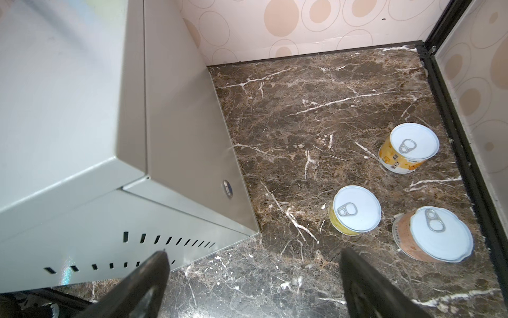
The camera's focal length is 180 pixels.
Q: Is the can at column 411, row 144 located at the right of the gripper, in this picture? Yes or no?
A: Yes.
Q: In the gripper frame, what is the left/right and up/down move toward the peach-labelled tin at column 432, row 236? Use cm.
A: Right by 27.5cm / down by 13.4cm.
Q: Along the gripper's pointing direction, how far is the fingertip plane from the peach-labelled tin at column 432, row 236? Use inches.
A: ~5.0in.
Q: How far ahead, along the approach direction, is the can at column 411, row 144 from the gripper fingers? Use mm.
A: ~244mm.
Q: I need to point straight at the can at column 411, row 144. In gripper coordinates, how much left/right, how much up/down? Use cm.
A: Right by 30.1cm / down by 4.1cm.
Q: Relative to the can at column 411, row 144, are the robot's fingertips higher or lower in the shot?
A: Lower.
